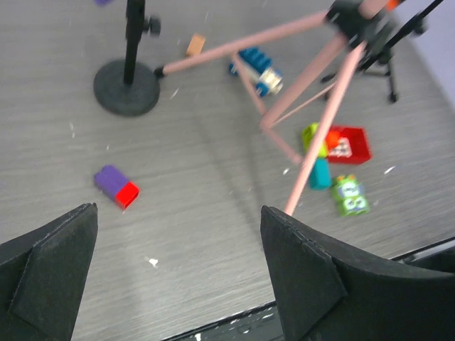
In this photo, the way the purple-and-red toy brick at (113,182) must go, left or right, to reach the pink tripod-legged sheet-music holder at (337,45) is right.
The way the purple-and-red toy brick at (113,182) must go, vertically in the frame, to land at the pink tripod-legged sheet-music holder at (337,45) is up.
